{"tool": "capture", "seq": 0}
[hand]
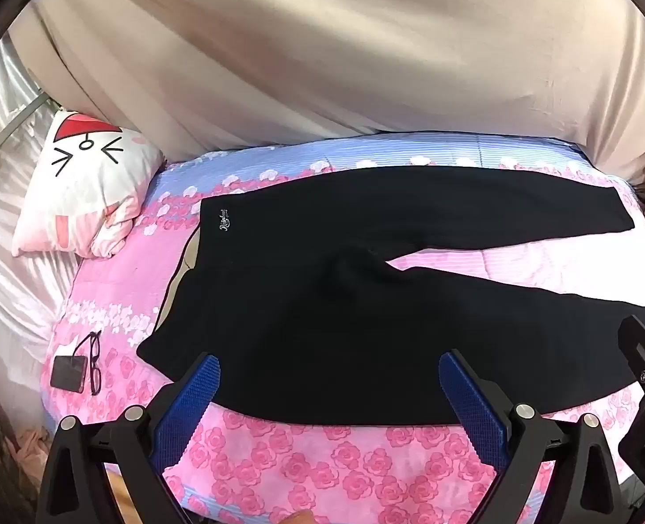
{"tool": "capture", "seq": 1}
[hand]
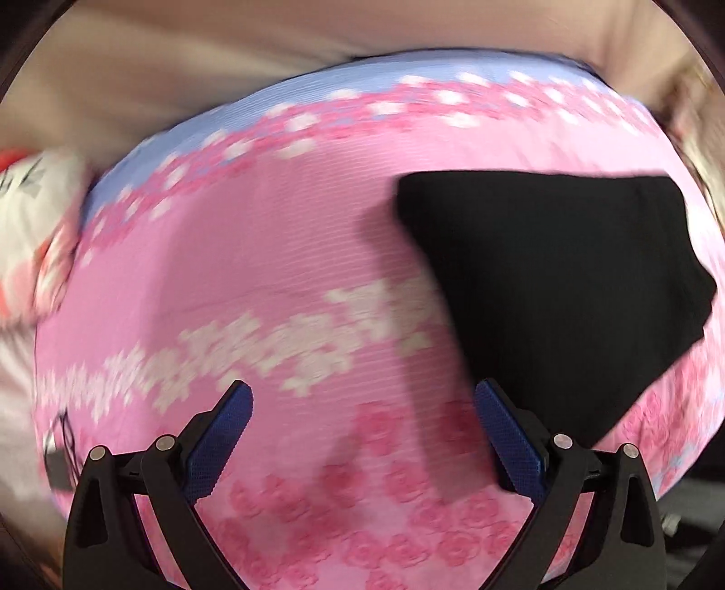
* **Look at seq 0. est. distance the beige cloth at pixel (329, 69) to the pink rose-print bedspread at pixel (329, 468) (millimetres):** 523
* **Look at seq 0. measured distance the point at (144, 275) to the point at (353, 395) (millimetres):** 429
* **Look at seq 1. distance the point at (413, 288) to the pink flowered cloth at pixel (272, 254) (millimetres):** 121
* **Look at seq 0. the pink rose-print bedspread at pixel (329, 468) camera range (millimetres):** 227
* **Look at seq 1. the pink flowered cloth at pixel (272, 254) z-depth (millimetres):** 228
